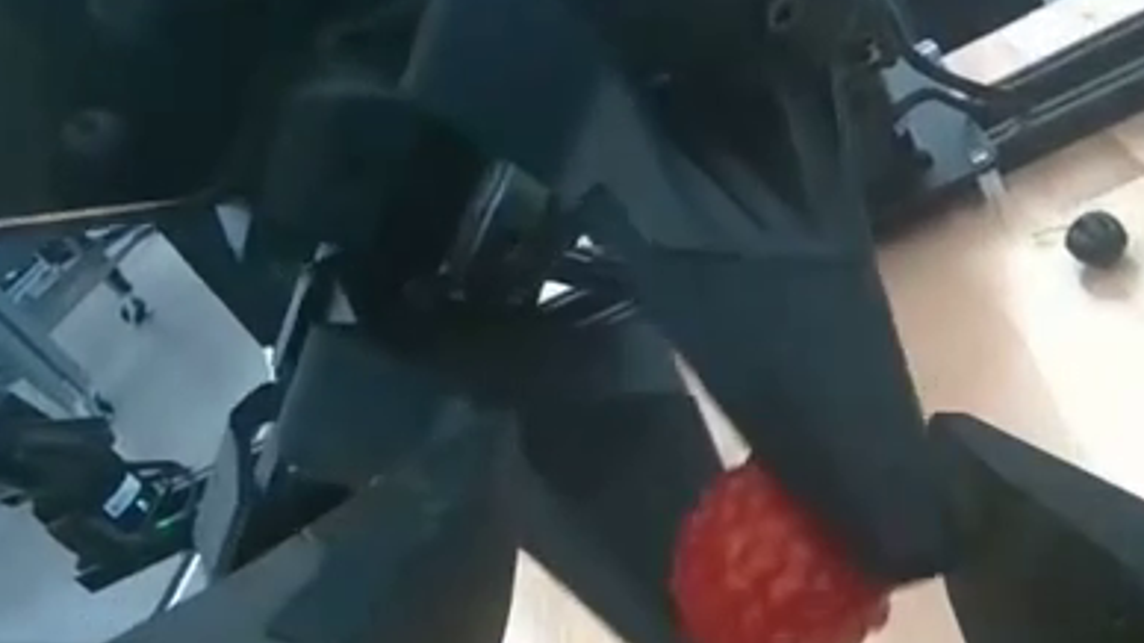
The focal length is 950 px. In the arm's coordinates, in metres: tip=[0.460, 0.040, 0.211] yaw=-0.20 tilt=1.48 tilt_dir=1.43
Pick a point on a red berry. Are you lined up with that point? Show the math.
Red berry: pixel (779, 606)
Where the gripper would land if it went straight down: (756, 473)
Error right in the picture ≈ 0.000 m
Error up in the picture ≈ -0.018 m
Picture right, in the arm's axes = (cos(yaw), sin(yaw)) = (cos(-0.20), sin(-0.20)) = (0.980, -0.199)
Picture up, in the arm's axes = (-sin(yaw), cos(yaw)) = (0.199, 0.980)
Move = error right · picture right + error up · picture up = 0.000 · (0.980, -0.199) + (-0.018) · (0.199, 0.980) = (-0.004, -0.018) m
New position = tip + move = (0.460, 0.040) + (-0.004, -0.018) = (0.456, 0.022) m
Length of the move = √((-0.004)² + (-0.018)²) = 0.018 m
Lined up (within 0.02 m)? 0.018 < 0.02, so yes
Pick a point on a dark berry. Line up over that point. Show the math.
Dark berry: pixel (1095, 237)
Where the gripper would land if it went straight down: (756, 473)
Error right in the picture ≈ 0.112 m
Error up in the picture ≈ 0.312 m
Picture right, in the arm's axes = (cos(yaw), sin(yaw)) = (cos(-0.20), sin(-0.20)) = (0.980, -0.199)
Picture up, in the arm's axes = (-sin(yaw), cos(yaw)) = (0.199, 0.980)
Move = error right · picture right + error up · picture up = 0.112 · (0.980, -0.199) + 0.312 · (0.199, 0.980) = (0.172, 0.283) m
New position = tip + move = (0.460, 0.040) + (0.172, 0.283) = (0.632, 0.323) m
Length of the move = √(0.172² + 0.283²) = 0.331 m
Lined up to begin with (within 0.02 m)? 0.331 ≥ 0.02, so no
